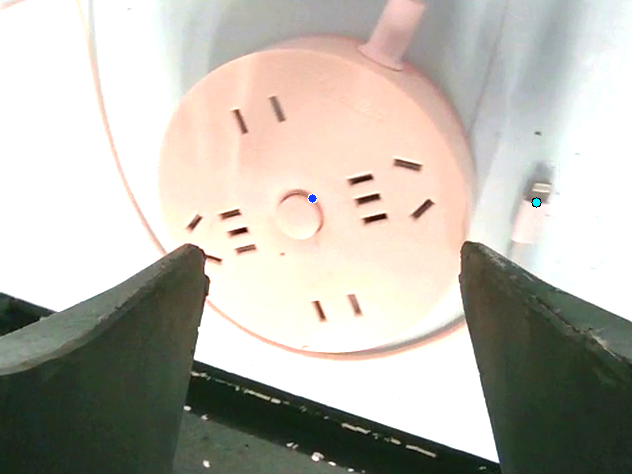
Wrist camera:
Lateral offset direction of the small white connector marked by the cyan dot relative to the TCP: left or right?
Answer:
right
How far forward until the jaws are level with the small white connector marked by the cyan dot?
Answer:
2.4 centimeters
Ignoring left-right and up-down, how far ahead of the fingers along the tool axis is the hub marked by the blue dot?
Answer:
1.9 centimeters
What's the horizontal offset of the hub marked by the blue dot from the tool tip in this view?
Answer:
left: 0.6 centimeters
